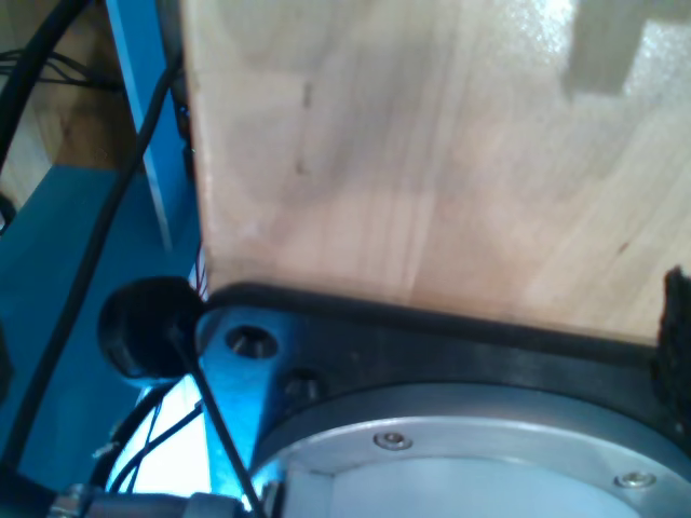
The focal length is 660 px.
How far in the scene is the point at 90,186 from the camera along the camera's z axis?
1.218m

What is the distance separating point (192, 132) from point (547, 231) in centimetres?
6.3

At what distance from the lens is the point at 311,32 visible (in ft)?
0.313

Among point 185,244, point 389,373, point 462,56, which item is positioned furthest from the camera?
point 185,244

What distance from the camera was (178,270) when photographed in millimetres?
1063

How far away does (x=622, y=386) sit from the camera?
0.135 m

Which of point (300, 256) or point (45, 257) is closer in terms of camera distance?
point (300, 256)

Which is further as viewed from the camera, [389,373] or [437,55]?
[389,373]

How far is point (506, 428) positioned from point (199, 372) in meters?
0.067

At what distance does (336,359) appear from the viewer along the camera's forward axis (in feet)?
0.457

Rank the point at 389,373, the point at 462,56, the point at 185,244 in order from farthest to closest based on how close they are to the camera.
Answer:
1. the point at 185,244
2. the point at 389,373
3. the point at 462,56

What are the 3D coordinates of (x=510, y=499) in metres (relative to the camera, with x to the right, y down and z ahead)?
(0.034, 0.049, 0.136)

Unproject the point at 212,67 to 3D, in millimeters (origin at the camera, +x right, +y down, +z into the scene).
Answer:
(-20, -30, 101)

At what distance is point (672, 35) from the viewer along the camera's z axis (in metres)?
0.089

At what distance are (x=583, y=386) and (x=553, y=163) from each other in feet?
0.176

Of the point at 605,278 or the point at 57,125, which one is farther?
the point at 57,125

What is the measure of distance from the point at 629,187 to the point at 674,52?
0.076ft

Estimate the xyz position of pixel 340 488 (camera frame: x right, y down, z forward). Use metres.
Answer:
(-0.001, 0.051, 0.149)

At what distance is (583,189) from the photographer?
0.356ft

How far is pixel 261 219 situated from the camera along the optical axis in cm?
12.1

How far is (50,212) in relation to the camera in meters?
1.173

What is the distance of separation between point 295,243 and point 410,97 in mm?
38
